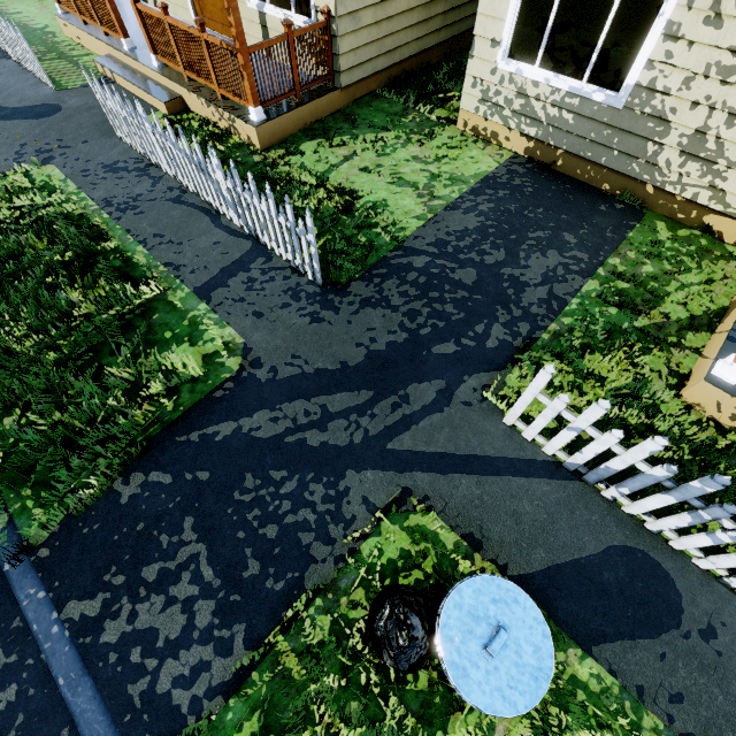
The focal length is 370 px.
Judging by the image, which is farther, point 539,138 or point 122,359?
point 539,138

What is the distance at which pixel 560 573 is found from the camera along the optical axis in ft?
10.3

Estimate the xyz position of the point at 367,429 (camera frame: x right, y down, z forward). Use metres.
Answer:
(-0.01, 0.64, 3.83)

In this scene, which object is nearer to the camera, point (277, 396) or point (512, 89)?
point (277, 396)

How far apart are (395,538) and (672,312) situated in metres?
4.32

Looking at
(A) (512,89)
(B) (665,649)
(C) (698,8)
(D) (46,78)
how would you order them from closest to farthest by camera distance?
(B) (665,649) → (C) (698,8) → (A) (512,89) → (D) (46,78)

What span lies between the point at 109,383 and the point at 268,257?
2.53 meters

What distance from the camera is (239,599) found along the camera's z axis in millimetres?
3100

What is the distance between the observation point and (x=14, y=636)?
3.04 metres

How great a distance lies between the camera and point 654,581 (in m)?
3.11

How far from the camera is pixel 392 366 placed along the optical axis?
4234 millimetres

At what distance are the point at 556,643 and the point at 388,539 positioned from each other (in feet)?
4.84

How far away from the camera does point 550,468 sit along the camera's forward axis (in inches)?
142

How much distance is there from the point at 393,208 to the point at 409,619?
5195mm

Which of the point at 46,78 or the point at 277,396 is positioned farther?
the point at 46,78

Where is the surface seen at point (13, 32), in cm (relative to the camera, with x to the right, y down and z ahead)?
(-717, -678, 744)

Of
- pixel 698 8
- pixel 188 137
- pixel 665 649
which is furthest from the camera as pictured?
pixel 188 137

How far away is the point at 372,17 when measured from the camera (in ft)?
21.4

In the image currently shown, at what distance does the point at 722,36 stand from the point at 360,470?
610 centimetres

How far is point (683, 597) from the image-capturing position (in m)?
3.04

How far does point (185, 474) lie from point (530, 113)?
275 inches

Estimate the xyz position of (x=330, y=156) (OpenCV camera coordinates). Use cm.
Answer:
(-65, -365, 637)

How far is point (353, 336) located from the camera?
446 cm
